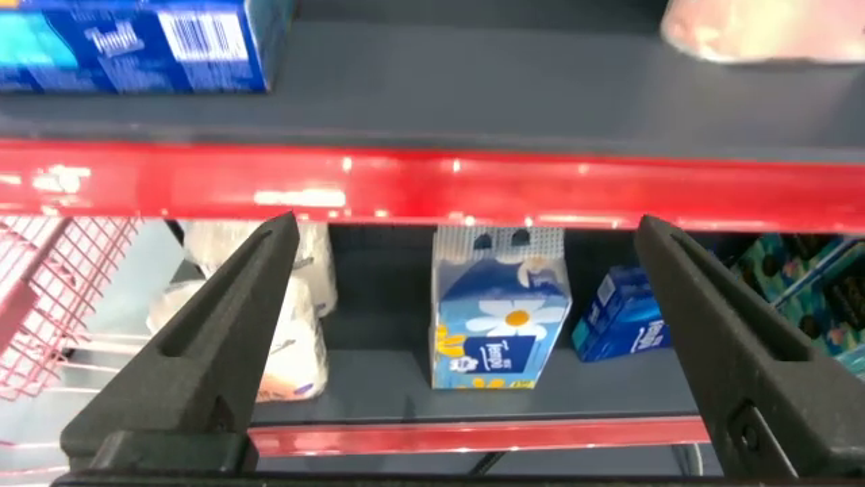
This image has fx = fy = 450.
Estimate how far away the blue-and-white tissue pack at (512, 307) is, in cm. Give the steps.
Real size ≈ 13.8 cm
Edge pixels: (433, 307), (569, 307)
Size in the image = 569 - 433 = 136 px
Depth = focal length × real size / size in the image = 450 × 13.8 / 136 = 45.7 cm
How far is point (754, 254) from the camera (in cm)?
68.4
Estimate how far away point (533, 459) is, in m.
0.906
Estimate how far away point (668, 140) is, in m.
0.251
